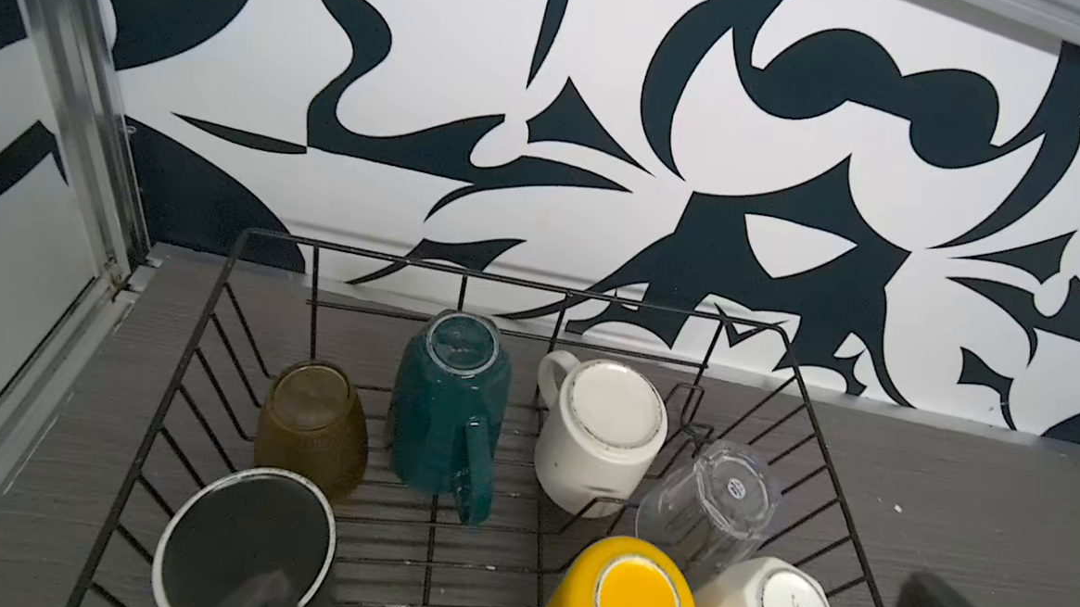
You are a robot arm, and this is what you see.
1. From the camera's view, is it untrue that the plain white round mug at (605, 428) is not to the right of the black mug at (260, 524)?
yes
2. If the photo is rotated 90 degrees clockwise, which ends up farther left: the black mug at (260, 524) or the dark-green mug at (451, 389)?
the black mug
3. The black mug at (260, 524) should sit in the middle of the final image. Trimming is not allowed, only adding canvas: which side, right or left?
left
